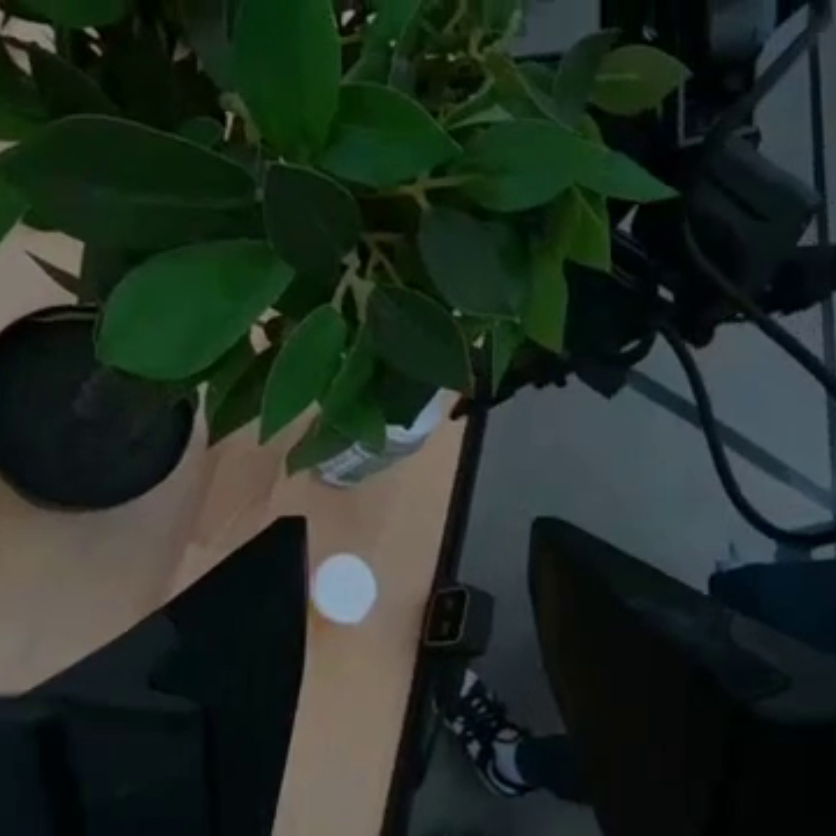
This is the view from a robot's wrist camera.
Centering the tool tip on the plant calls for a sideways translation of 1.6 centimeters to the left.
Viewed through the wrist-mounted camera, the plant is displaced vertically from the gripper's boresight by 5.0 centimeters up.
